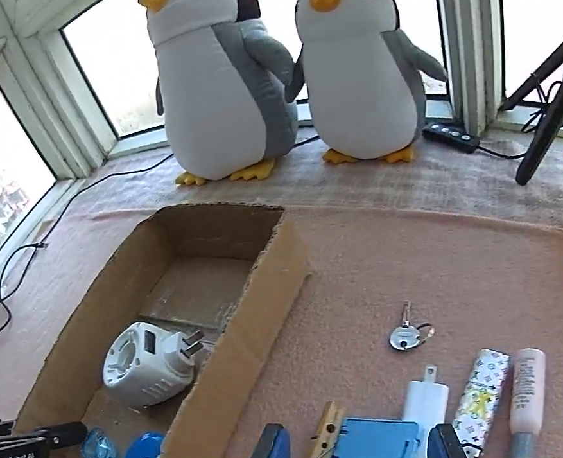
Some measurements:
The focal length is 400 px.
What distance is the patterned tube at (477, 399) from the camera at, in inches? 7.8 in
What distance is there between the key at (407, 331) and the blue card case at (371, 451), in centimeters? 10.0 cm
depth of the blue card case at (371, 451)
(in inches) 7.1 in
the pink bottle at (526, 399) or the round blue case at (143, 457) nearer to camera the pink bottle
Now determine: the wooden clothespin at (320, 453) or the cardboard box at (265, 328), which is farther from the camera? the cardboard box
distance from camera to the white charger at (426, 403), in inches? 7.3 in
